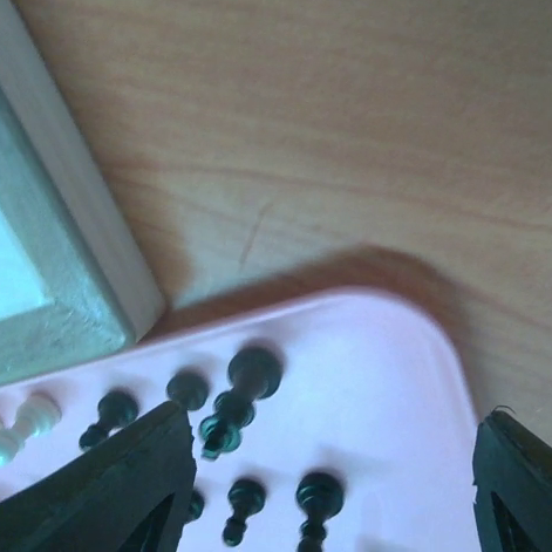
Query: Please estimate the fingertips' distance from the pink tray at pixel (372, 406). Answer in centimetres. A rough figure will do.
Result: 8 cm.
